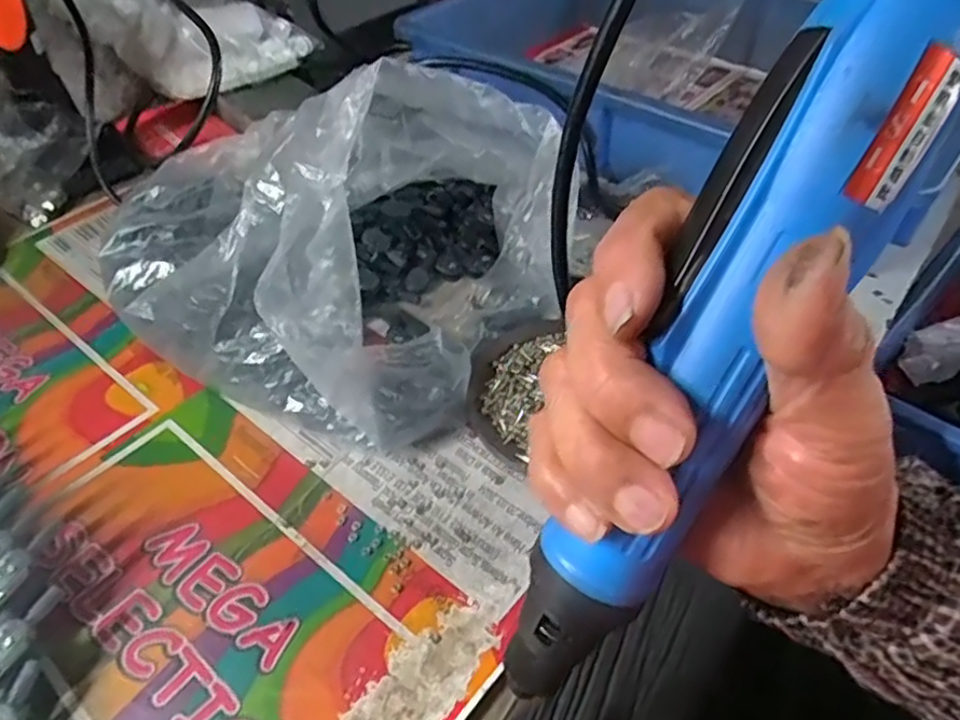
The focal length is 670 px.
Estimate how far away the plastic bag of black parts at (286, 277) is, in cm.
39.9
